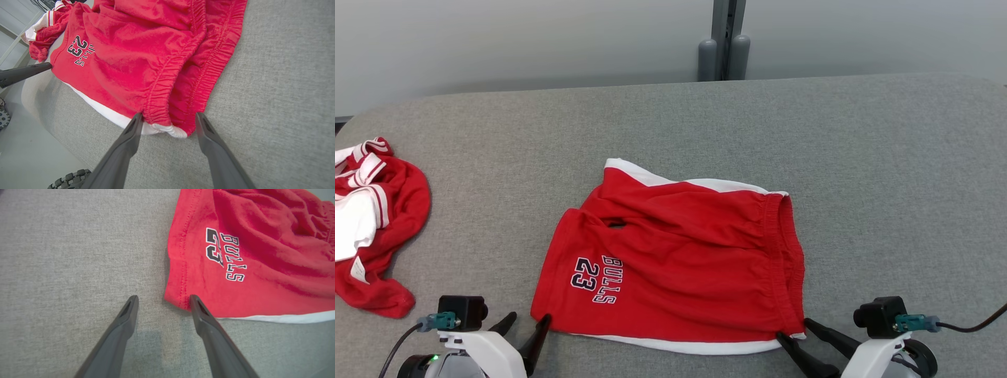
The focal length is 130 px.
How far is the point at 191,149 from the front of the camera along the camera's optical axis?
0.106 meters

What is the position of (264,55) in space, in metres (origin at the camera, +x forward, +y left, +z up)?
(0.107, -0.082, 0.042)

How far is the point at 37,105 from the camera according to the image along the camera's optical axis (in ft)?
0.902

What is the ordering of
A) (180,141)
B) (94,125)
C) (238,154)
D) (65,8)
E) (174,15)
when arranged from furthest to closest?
(65,8)
(94,125)
(174,15)
(180,141)
(238,154)

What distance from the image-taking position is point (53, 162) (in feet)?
2.562

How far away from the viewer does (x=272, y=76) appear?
9.8 centimetres

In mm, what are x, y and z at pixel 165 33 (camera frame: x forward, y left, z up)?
(139, 2, 77)

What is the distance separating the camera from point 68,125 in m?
0.199

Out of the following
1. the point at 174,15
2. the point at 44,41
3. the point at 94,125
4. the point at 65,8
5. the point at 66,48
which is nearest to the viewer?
the point at 174,15

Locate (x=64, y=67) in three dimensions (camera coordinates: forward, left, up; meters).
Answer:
(0.223, 0.184, 0.066)

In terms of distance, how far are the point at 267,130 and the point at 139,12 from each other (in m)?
0.174

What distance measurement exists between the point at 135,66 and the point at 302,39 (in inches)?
5.97

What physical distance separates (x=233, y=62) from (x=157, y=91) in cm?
7.4

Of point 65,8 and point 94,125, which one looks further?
point 65,8

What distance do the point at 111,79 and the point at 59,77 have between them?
5.60 inches

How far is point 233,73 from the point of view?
112 mm

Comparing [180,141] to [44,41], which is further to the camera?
[44,41]

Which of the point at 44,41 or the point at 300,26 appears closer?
the point at 300,26

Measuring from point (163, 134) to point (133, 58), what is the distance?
0.087 meters

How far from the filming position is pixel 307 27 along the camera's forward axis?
0.101 meters

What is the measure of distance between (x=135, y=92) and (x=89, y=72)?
0.119 m

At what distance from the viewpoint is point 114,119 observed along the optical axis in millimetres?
152

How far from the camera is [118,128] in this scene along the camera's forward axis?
0.489 ft
